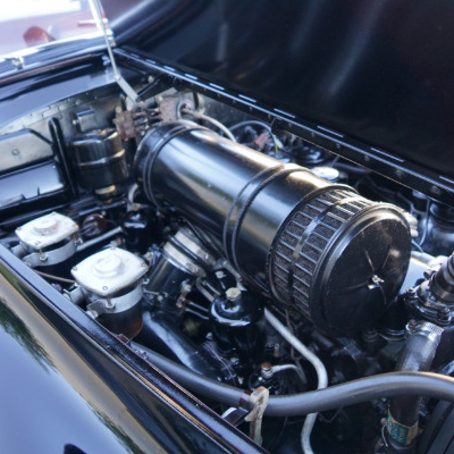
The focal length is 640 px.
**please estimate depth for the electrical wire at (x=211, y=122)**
1280 mm

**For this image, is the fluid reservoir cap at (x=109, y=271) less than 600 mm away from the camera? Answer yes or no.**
no

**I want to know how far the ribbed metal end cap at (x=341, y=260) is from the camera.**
783 mm

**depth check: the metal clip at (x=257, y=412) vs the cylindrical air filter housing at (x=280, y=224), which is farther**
the cylindrical air filter housing

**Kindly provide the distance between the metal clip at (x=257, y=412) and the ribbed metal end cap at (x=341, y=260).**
215 mm

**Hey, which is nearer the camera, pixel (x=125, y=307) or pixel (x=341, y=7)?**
pixel (x=341, y=7)

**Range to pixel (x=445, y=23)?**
704 mm

